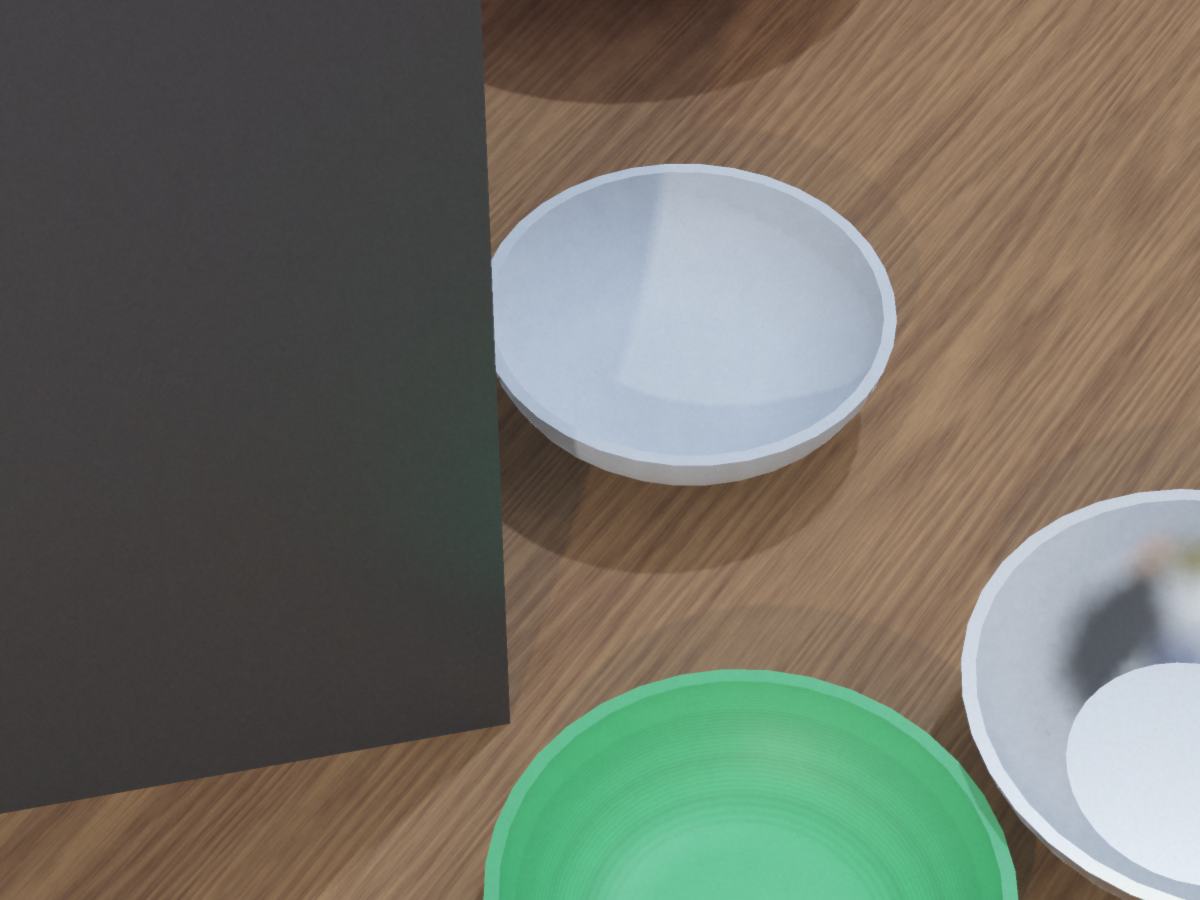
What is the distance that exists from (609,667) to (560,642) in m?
0.013

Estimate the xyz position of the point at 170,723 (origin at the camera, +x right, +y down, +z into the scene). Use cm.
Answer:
(-9.0, 5.8, 53.2)

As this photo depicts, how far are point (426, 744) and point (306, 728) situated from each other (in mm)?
28

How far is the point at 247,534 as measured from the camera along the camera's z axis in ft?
1.613

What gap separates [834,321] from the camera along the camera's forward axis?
0.623 metres

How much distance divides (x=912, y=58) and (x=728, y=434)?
15.3 centimetres

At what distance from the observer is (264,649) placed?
0.520 meters

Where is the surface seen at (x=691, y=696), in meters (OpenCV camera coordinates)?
(0.019, 0.052, 0.537)

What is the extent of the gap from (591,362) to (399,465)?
146 mm

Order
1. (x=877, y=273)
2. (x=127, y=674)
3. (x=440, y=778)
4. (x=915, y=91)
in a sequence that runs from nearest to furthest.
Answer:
(x=127, y=674)
(x=440, y=778)
(x=877, y=273)
(x=915, y=91)

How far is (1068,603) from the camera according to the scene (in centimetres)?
55.9

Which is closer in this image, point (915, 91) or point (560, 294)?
point (560, 294)

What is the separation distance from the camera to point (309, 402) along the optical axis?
1.533 ft

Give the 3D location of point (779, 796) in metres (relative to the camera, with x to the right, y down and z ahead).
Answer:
(0.038, 0.074, 0.540)

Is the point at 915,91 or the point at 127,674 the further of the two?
the point at 915,91

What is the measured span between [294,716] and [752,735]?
0.098 metres

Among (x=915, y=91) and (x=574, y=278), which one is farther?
(x=915, y=91)

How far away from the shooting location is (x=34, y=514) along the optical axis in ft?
1.555

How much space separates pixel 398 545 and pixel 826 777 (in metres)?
0.107

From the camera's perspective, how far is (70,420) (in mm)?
457

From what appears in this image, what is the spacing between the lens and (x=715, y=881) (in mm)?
529

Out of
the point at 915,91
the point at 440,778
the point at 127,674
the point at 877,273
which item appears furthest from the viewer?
the point at 915,91

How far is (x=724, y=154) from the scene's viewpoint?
680 mm
